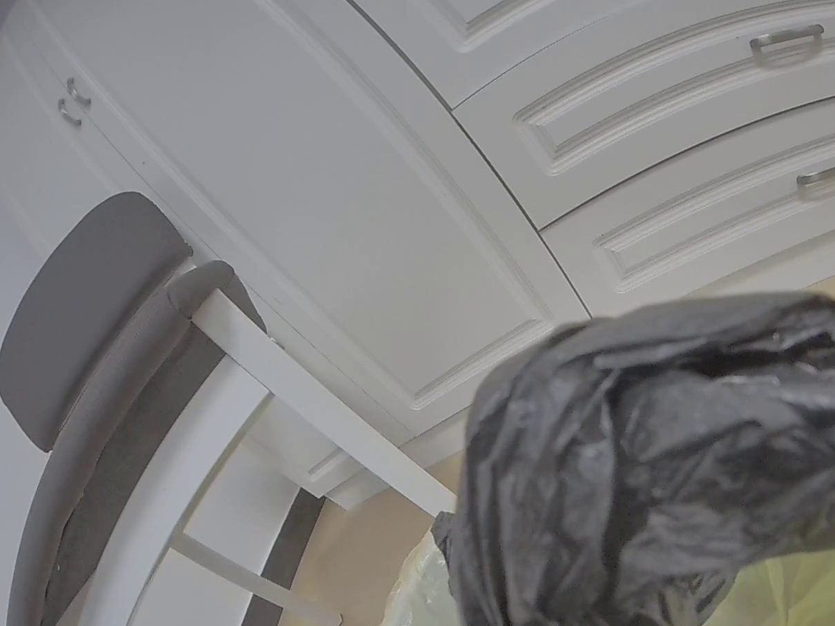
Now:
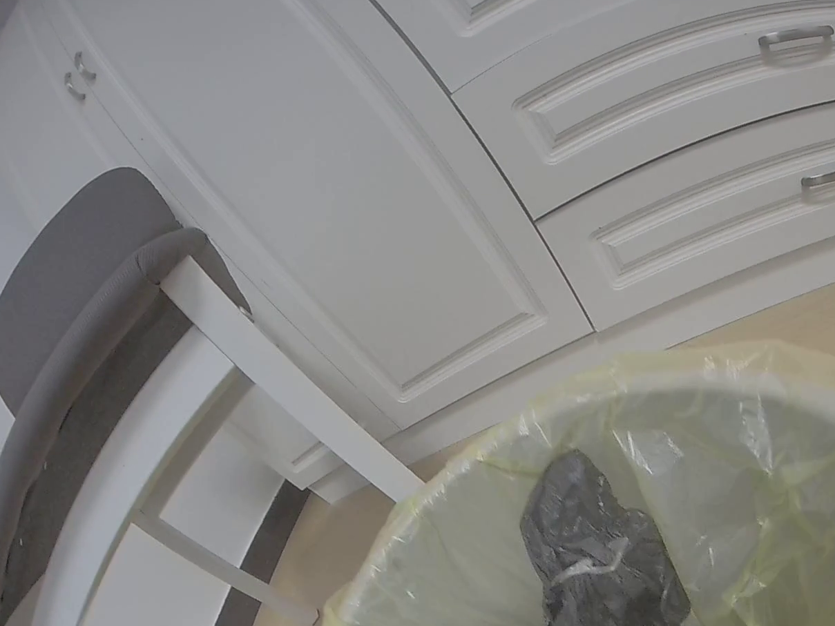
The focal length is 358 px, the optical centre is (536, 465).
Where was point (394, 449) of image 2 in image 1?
[412, 455]
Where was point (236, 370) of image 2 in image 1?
[271, 396]
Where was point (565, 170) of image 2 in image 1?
[566, 180]
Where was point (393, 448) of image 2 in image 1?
[411, 454]
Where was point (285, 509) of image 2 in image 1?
[302, 517]
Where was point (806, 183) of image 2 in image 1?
[801, 181]
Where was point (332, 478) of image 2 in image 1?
[349, 485]
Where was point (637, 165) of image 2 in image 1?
[636, 173]
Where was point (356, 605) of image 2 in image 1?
[402, 608]
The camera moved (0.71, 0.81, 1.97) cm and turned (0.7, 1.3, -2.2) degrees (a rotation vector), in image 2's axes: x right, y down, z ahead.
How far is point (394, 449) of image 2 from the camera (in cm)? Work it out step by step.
In image 1: (412, 455)
Lens distortion: small
With the camera's turn undone = (412, 455) rotated by (-0.7, -1.3, 2.2) degrees = (403, 454)
Shift in x = 403 - 394 = 9 px, too small to triangulate
Estimated depth ≈ 71.9 cm
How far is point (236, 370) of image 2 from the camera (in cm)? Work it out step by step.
In image 1: (271, 396)
Lens distortion: too large to triangulate
Estimated depth ≈ 17.3 cm
